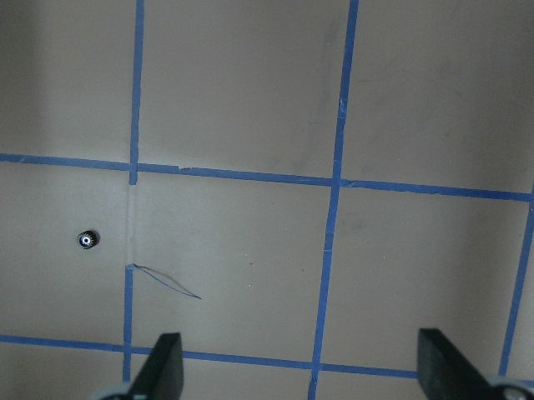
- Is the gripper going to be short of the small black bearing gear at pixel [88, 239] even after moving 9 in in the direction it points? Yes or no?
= yes
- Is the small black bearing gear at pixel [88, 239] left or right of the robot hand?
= left
